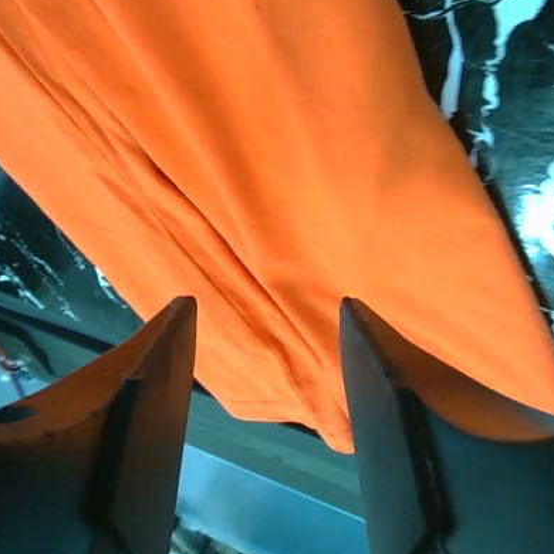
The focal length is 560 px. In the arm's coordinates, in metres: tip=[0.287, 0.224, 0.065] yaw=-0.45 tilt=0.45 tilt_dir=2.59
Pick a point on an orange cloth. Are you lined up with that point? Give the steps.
Orange cloth: at (183, 63)
Spot straight below the gripper: (336, 187)
Gap right in the image ~ -0.048 m
Gap up in the image ~ 0.037 m
Image right, in the arm's axes = (cos(yaw), sin(yaw)) = (cos(-0.45), sin(-0.45)) = (0.900, -0.435)
Image up, in the arm's axes = (-sin(yaw), cos(yaw)) = (0.435, 0.900)
Move = gap right * image right + gap up * image up = -0.048 * (0.900, -0.435) + 0.037 * (0.435, 0.900) = (-0.027, 0.054) m
New position = tip + move = (0.287, 0.224) + (-0.027, 0.054) = (0.260, 0.278) m
Distance to move = sqrt((-0.027)**2 + 0.054**2) = 0.060 m
Lined up (within 0.02 m)? 0.060 >= 0.02, so no
